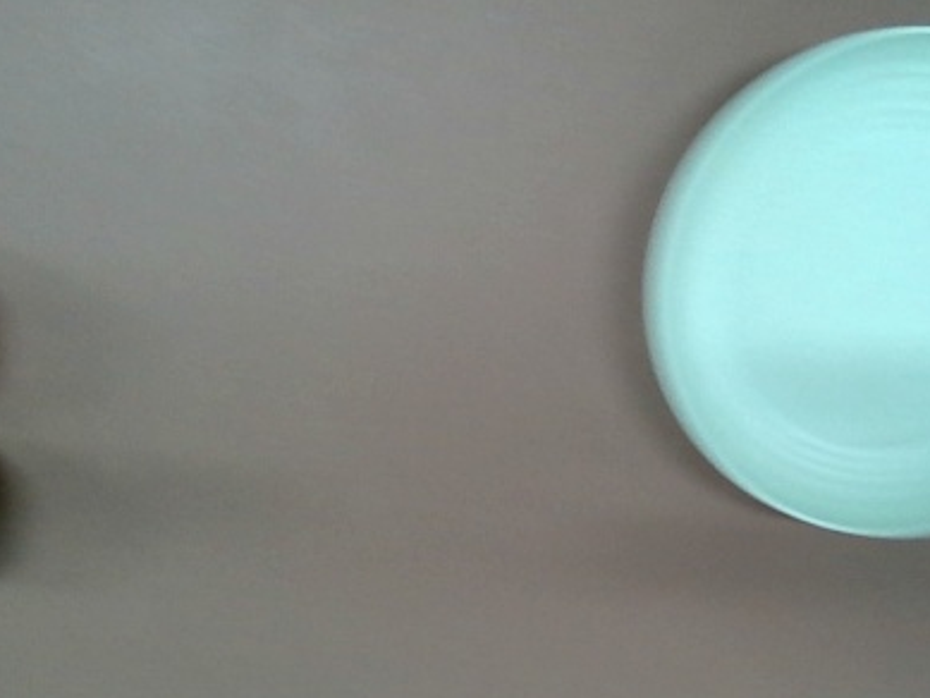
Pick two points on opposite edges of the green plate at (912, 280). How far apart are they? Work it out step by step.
Physical span ≈ 22.9 cm
Edges: (907, 27), (907, 536)
Apparent span = 536 − 27 = 509 px
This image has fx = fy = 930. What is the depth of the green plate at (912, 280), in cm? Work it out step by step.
Depth = focal length × physical span ÷ apparent span = 930 × 22.9 ÷ 509 = 41.8 cm
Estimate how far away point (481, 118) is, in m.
0.421
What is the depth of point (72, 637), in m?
0.485
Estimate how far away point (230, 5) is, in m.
0.412
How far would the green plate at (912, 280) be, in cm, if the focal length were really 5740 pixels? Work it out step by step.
Depth = focal length × physical span ÷ apparent span = 5740 × 22.9 ÷ 509 = 258.2 cm
